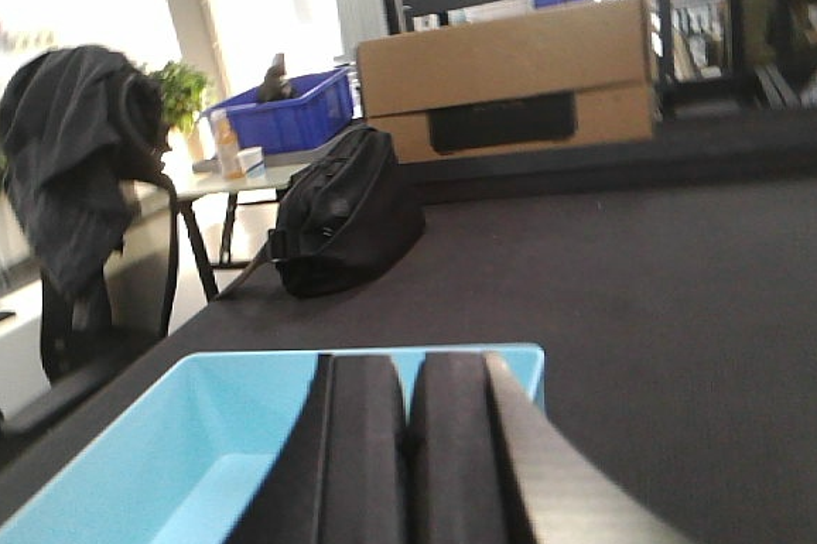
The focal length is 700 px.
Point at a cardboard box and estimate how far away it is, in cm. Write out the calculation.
Pixel: (551, 78)
Opposite edges: (362, 95), (651, 66)
Apparent size = sqrt((651 - 362)^2 + (95 - 66)^2) = 290 px
True size ≈ 46.5 cm
Depth = focal length * true size / apparent size = 700 * 46.5 / 290 = 112.2 cm
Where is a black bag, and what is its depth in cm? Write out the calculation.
Pixel: (351, 216)
Opposite edges: (287, 194), (359, 283)
Apparent size = sqrt((359 - 287)^2 + (283 - 194)^2) = 114 px
True size ≈ 15.2 cm
Depth = focal length * true size / apparent size = 700 * 15.2 / 114 = 93.3 cm
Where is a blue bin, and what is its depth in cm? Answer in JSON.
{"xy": [294, 125], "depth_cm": 190.7}
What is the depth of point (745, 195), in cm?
96.4
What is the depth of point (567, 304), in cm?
76.4
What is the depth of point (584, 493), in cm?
7.9
